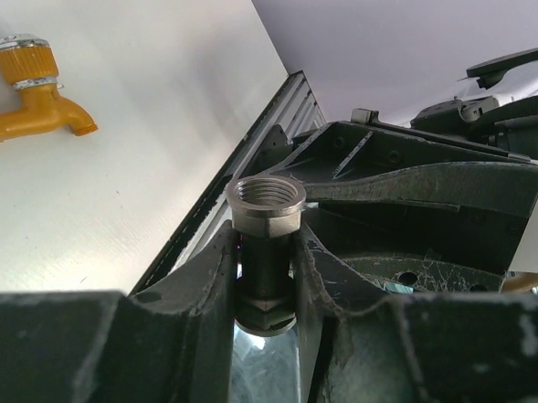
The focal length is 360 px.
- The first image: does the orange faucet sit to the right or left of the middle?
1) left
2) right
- 1)
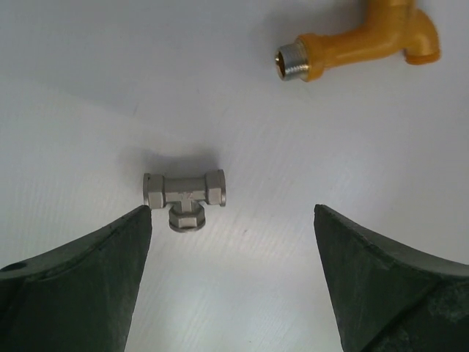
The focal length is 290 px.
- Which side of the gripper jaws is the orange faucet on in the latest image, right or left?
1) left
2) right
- 2)
